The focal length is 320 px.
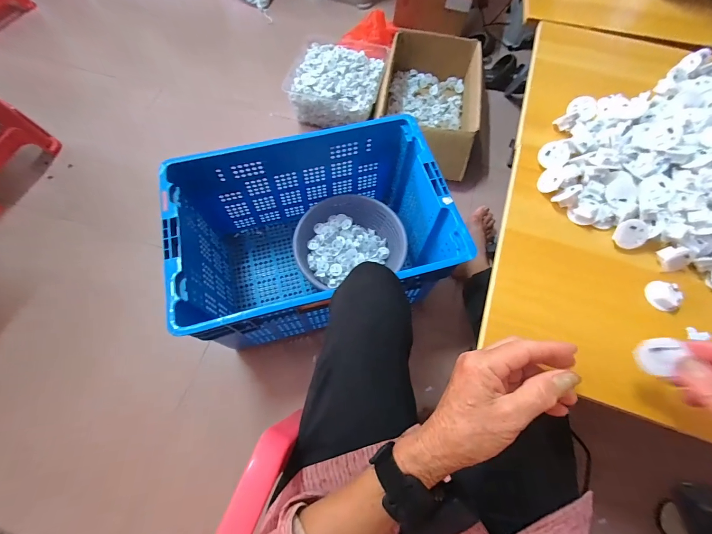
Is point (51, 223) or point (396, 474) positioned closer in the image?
point (396, 474)

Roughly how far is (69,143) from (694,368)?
1576 millimetres

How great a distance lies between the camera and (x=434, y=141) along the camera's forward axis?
1.019 metres

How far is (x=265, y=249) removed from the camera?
96.2cm

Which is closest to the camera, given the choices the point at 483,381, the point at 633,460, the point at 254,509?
the point at 483,381

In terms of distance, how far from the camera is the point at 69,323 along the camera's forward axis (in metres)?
1.045

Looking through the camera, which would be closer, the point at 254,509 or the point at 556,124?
the point at 254,509

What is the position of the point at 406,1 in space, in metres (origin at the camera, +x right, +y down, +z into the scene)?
(0.190, -0.998, 1.218)

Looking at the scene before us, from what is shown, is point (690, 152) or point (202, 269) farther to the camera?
point (202, 269)

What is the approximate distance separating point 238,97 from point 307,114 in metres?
0.488

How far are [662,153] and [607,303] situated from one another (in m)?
0.198

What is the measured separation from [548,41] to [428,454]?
2.150 feet

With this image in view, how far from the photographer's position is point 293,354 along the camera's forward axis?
886 millimetres

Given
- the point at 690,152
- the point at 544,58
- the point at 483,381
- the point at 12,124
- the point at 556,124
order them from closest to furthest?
the point at 483,381, the point at 690,152, the point at 556,124, the point at 544,58, the point at 12,124

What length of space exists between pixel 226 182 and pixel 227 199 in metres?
0.062

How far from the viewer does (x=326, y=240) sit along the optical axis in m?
0.901

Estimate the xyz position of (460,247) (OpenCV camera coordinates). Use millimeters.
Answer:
(207, -39, 643)

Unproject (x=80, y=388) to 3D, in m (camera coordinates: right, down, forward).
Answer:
(-0.918, 0.405, 1.080)

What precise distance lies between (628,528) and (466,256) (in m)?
0.671

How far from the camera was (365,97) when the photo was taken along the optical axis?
1051 mm

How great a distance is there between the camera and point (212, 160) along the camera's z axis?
727 millimetres

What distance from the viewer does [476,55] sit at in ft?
3.563

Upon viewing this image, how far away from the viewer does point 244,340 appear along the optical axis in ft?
2.599
